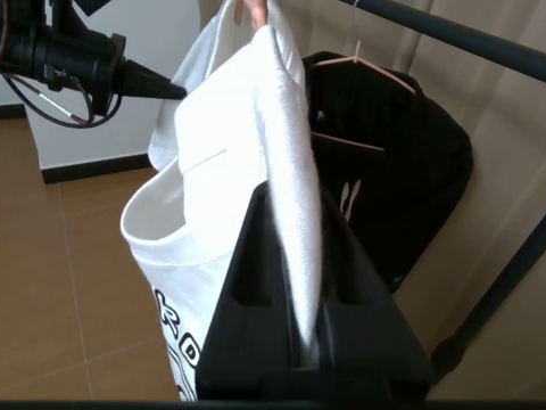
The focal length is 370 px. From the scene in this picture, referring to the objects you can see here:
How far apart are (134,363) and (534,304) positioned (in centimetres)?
112.5

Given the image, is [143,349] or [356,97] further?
[143,349]

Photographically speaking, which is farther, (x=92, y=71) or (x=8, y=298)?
(x=8, y=298)

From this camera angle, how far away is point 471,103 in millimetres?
629

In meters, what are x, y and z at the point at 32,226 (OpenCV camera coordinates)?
(-1.046, 0.092, 1.541)

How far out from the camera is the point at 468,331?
46.4 centimetres

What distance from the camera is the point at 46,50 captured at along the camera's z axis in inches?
13.70

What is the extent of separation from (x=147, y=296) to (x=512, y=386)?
3.820ft

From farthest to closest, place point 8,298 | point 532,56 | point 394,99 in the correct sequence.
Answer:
point 8,298
point 394,99
point 532,56

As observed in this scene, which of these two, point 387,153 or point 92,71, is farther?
point 387,153

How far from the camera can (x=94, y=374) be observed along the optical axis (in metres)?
1.139

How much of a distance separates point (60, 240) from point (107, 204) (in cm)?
28.1

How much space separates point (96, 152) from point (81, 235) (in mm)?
462

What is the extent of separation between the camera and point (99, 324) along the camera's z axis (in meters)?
1.270

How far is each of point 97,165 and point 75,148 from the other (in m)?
0.136

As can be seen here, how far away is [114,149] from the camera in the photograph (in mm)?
1828

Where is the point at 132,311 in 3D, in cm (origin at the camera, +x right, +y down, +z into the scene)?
(-52.2, 39.5, 133.2)

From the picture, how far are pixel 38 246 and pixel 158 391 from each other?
809 mm

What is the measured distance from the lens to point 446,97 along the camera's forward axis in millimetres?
661

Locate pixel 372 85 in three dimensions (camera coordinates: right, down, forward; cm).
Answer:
(15.0, -18.0, 55.5)

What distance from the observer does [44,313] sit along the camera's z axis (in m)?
1.259

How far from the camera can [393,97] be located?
0.552 metres

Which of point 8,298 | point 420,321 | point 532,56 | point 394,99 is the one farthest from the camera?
point 8,298
